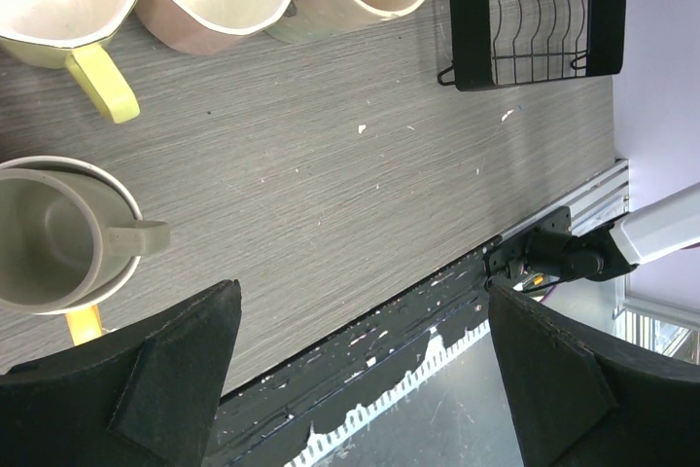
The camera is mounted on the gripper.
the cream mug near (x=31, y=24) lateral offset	Left 20.5 cm.
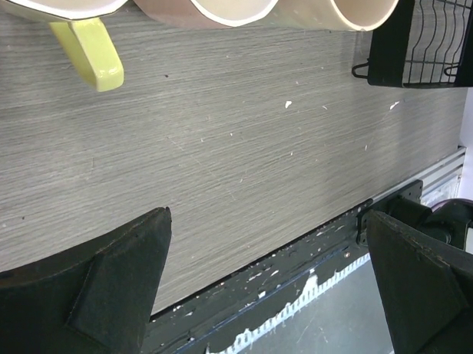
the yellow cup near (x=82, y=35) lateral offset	Left 9.1 cm.
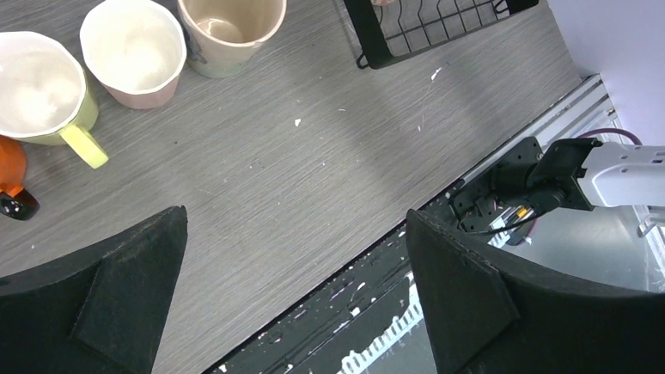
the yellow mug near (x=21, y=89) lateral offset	Left 21.7 cm.
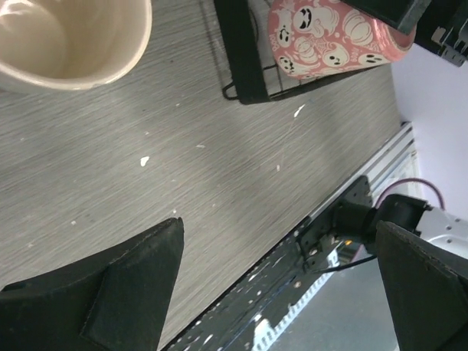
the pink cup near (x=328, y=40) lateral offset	Right 4.1 cm.
